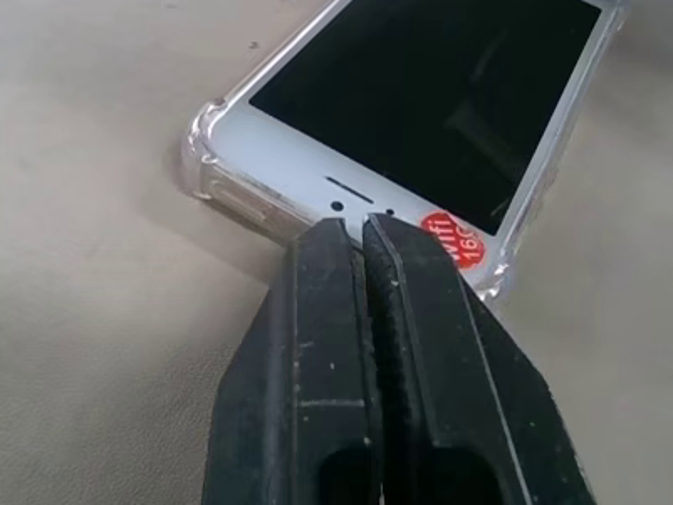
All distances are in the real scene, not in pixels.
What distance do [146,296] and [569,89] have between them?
10.1cm

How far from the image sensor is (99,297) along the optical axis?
0.322ft

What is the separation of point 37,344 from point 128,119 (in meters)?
0.046

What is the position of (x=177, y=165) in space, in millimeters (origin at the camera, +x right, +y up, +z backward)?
(-28, 16, -116)

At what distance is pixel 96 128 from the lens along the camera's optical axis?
11.6 centimetres

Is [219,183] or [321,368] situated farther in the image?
[219,183]

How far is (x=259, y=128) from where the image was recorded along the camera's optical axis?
0.116 m

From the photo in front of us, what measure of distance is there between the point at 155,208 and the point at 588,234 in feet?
0.265

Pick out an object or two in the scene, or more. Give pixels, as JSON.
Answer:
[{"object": "clear case", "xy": [198, 155]}]

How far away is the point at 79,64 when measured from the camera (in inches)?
4.85

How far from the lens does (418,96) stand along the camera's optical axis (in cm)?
13.4

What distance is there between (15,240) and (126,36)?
0.173ft

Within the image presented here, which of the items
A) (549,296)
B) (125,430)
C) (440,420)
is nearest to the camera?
(440,420)

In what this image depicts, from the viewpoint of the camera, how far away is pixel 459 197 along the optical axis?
0.119 m

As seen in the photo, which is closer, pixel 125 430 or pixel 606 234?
pixel 125 430

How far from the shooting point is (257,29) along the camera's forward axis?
0.141m

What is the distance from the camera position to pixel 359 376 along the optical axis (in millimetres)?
64

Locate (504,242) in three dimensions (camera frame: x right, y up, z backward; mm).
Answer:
(29, 2, -116)
